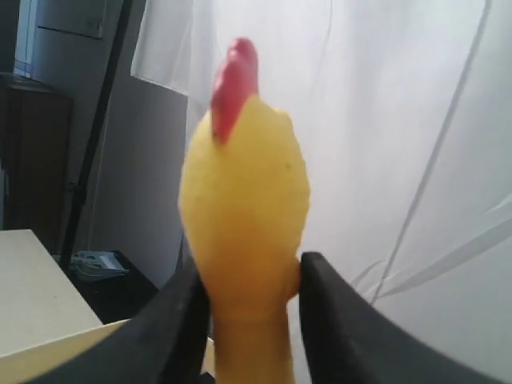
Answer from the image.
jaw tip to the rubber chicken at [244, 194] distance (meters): 0.044
